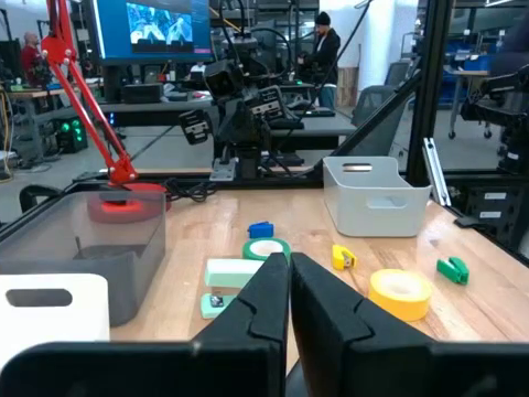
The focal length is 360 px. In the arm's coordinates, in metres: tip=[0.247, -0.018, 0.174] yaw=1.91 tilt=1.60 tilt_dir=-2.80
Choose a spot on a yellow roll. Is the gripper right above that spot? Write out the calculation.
Yellow roll: pixel (400, 291)
Going straight down, the gripper lands: below the image
Error right in the image: about 0.141 m
Error up in the image: about 0.227 m
Image right, in the arm's axes = (cos(yaw), sin(yaw)) = (cos(1.91), sin(1.91)) = (-0.333, 0.943)
Image up, in the arm's axes = (-sin(yaw), cos(yaw)) = (-0.943, -0.333)
Move = error right * image right + error up * image up = 0.141 * (-0.333, 0.943) + 0.227 * (-0.943, -0.333) = (-0.261, 0.057) m
New position = tip + move = (0.247, -0.018) + (-0.261, 0.057) = (-0.014, 0.039) m
Distance to move = sqrt((-0.261)^2 + 0.057^2) = 0.267 m
Lined up (within 0.02 m)? 0.267 >= 0.02, so no
